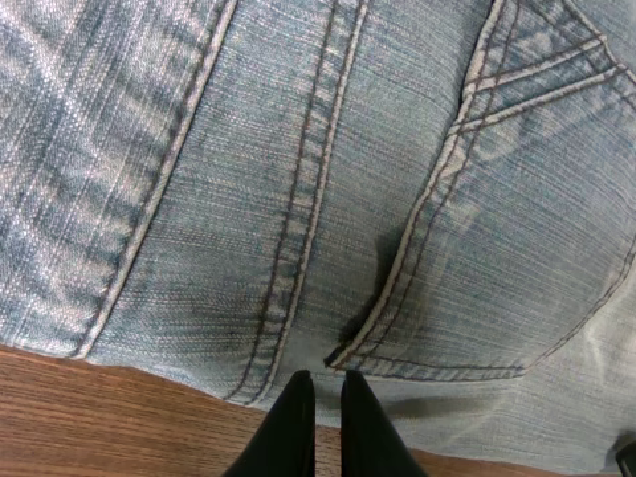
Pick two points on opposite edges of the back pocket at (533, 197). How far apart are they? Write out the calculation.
True span ≈ 12.5 cm
Edge pixels: (448, 380), (605, 44)
Span in pixels = sqrt((605 - 448)^2 + (380 - 44)^2) = 371 px
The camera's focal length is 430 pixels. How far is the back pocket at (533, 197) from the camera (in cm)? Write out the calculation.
Distance = focal length * true span / span in pixels = 430 * 12.5 / 371 = 14.5 cm
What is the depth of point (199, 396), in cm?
14.9
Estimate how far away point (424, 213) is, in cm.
12.3
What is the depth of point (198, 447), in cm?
15.4
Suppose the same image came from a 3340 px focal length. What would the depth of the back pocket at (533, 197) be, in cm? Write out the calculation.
Distance = focal length * true span / span in pixels = 3340 * 12.5 / 371 = 112.5 cm
